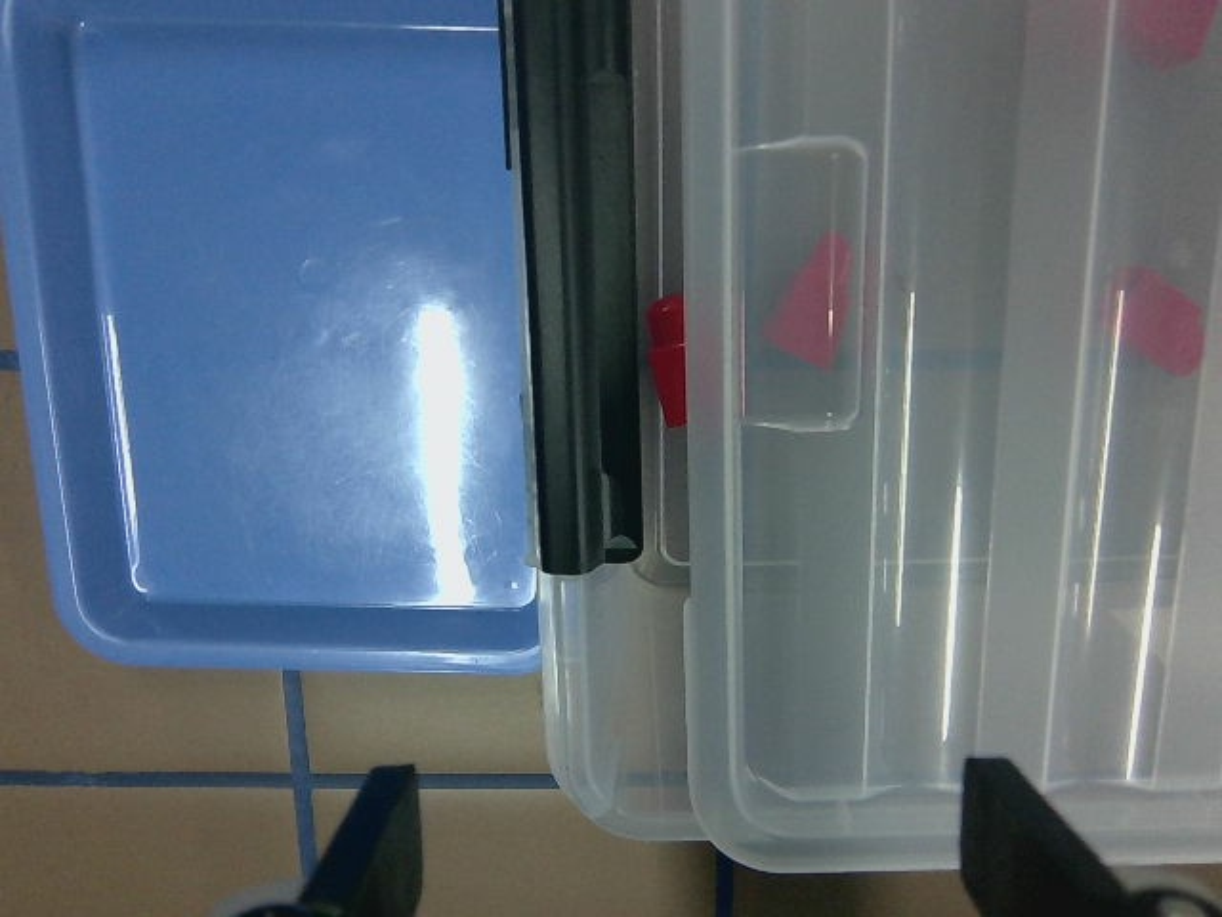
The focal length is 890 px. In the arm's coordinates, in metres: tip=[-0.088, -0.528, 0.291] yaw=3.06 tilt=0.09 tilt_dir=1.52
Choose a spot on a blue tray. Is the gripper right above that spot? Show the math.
Blue tray: pixel (260, 230)
Spot straight below the gripper: (642, 456)
Error right in the picture ≈ -0.180 m
Error up in the picture ≈ 0.115 m
Picture right, in the arm's axes = (cos(yaw), sin(yaw)) = (cos(3.06), sin(3.06)) = (-0.997, 0.082)
Picture up, in the arm's axes = (-sin(yaw), cos(yaw)) = (-0.082, -0.997)
Move = error right · picture right + error up · picture up = -0.180 · (-0.997, 0.082) + 0.115 · (-0.082, -0.997) = (0.170, -0.129) m
Goal = tip + move = (-0.088, -0.528) + (0.170, -0.129) = (0.082, -0.657) m
Distance to move = √(0.170² + (-0.129)²) = 0.213 m
Lined up (within 0.02 m)? 0.213 ≥ 0.02, so no
